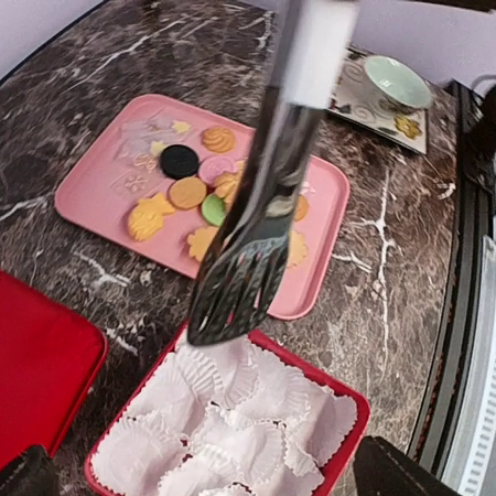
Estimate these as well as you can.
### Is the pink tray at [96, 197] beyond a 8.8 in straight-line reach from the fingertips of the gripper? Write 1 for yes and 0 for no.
1

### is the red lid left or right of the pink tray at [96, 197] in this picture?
left

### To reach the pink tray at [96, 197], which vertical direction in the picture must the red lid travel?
up

